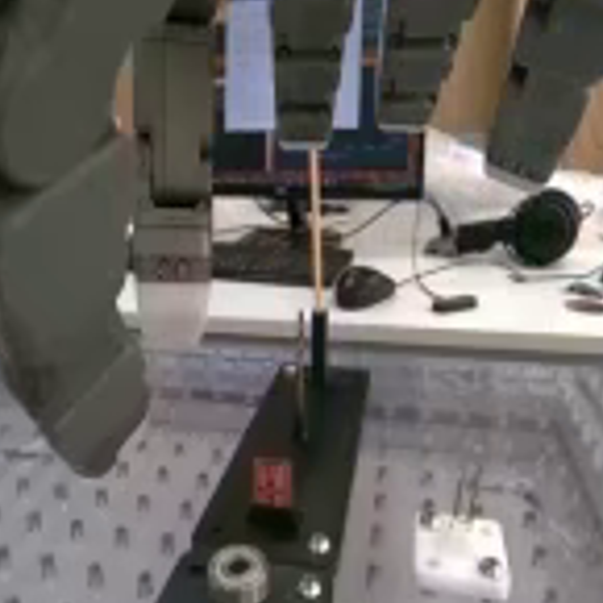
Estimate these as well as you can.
Looking at this photo, what's the depth of the spot at <480, 64>?
a: 260.4 cm
b: 406.8 cm
c: 635.4 cm
a
Quick one: depth of the ridged knob near <243, 575>?
a: 11.1 cm
b: 39.6 cm
c: 5.9 cm
d: 21.0 cm
d
The ridged knob near <243, 575> to the spot at <409, 376>, how far?
a: 12.9 cm
b: 24.7 cm
b
Please tell me the depth of the spot at <409, 376> as seen from the camera.
a: 26.9 cm
b: 43.2 cm
c: 16.8 cm
d: 69.3 cm
b
Okay, how far behind the spot at <488, 338> does the spot at <351, 126> sit?
a: 34.2 cm
b: 21.7 cm
a
Please tell me the depth of the spot at <51, 480> as seen from the camera.
a: 31.1 cm
b: 67.7 cm
a
Can you tell me which is farther away, the spot at <31, 546> or the spot at <409, 143>?
a: the spot at <31, 546>
b: the spot at <409, 143>
b
